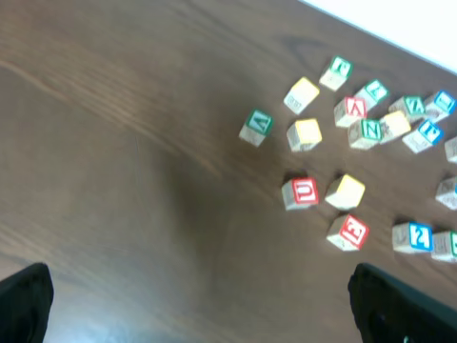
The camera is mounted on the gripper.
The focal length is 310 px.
Q: To slide the green-lettered cube at (336, 74) to the horizontal centre of the photo, which way should it move, left or right?
A: left
Q: If the yellow-faced cube at (347, 190) were knocked straight sideways toward the farther of the photo's left and right edges, which edge would it head for, left or right?
A: left
